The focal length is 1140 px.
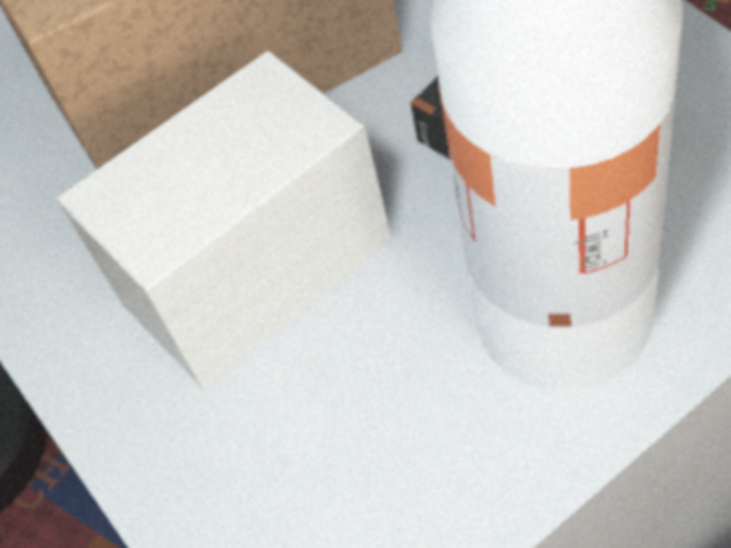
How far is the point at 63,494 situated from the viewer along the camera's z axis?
2.262 ft

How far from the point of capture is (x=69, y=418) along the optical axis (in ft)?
1.276

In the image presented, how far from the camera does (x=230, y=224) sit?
0.343 metres

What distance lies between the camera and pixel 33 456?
0.691 metres

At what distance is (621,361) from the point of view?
0.358m

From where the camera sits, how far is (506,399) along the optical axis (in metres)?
0.366
